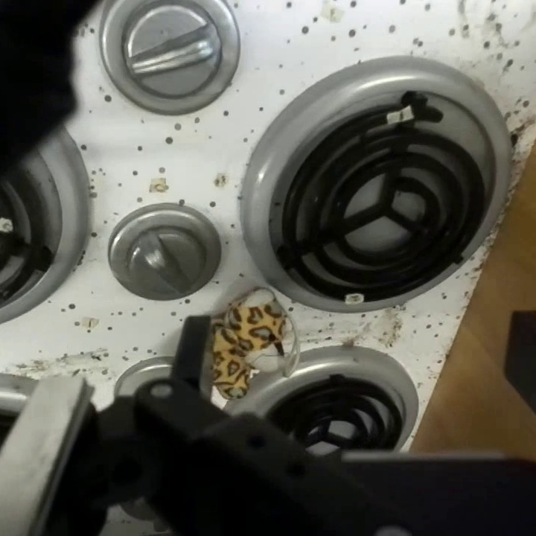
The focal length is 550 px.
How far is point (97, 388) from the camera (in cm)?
29.8
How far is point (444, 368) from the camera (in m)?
0.342
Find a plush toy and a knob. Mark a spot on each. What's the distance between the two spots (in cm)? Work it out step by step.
Plush toy: pixel (254, 326), depth ~ 26.6 cm
Knob: pixel (165, 239), depth ~ 24.7 cm
Offset across the image ~ 5.7 cm
Depth offset = 26.6 - 24.7 = 1.9 cm
Distance = sqrt(offset across the image**2 + depth offset**2) = sqrt(5.7**2 + 1.9**2) = 6.0 cm
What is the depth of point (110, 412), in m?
0.111
